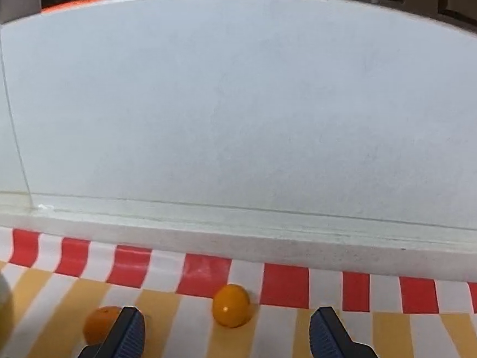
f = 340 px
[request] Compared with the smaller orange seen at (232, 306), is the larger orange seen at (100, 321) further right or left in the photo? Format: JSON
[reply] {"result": "left"}
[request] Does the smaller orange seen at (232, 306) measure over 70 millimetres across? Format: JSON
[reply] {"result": false}
